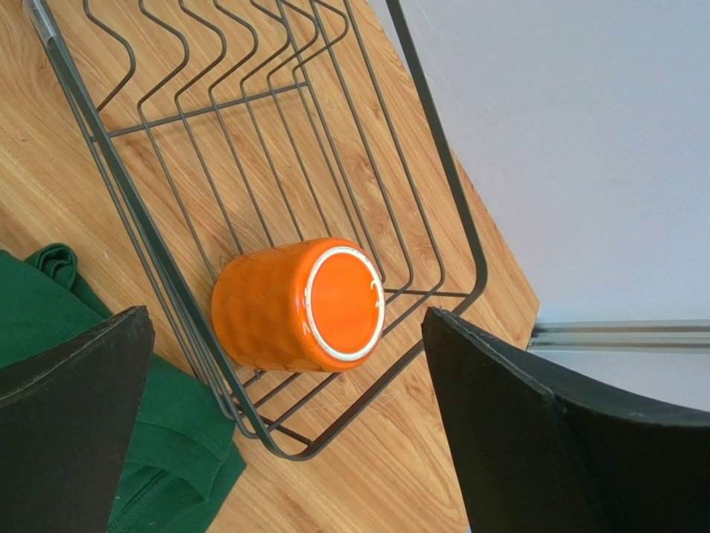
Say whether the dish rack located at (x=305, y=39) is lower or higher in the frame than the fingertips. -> Higher
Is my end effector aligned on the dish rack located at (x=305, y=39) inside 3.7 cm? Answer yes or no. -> No
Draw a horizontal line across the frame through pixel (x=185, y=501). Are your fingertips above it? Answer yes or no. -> Yes
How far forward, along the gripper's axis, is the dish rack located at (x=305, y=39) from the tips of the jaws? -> 37.0 cm
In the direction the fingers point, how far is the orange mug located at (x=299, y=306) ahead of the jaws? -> 7.1 cm
